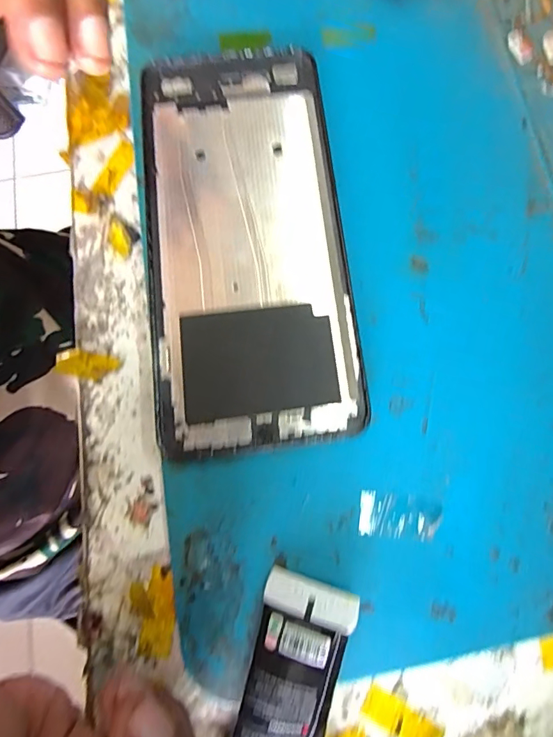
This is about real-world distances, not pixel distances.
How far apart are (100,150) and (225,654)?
19.1 centimetres

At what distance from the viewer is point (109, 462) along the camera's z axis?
0.545 ft

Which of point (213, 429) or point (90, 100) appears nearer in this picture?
point (213, 429)

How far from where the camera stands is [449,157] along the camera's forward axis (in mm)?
170

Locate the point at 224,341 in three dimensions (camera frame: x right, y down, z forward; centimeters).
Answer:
(-1.8, -1.1, 16.2)

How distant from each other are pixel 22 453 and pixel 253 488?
0.834 feet

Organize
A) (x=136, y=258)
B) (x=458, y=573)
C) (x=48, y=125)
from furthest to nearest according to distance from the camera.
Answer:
1. (x=48, y=125)
2. (x=136, y=258)
3. (x=458, y=573)

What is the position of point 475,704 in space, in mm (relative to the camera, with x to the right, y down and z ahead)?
(64, 104, 151)

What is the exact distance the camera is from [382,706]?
0.15 metres

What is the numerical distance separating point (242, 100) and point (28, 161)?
4.249ft

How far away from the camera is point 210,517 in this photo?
159 millimetres

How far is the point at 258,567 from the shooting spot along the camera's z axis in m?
0.16

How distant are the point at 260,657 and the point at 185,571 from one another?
0.03 metres

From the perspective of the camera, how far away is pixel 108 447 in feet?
0.55

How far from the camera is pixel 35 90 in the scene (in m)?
1.17

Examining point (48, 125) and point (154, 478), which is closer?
point (154, 478)

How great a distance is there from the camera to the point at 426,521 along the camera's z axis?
0.510 feet

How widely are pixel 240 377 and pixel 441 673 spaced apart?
0.12m

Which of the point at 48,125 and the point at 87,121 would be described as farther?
the point at 48,125

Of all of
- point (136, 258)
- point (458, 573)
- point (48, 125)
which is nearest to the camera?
point (458, 573)

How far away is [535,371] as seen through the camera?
159 mm

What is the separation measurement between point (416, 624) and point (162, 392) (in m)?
0.11

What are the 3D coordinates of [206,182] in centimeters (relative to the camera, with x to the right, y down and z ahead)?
(-2.7, -7.4, 16.9)
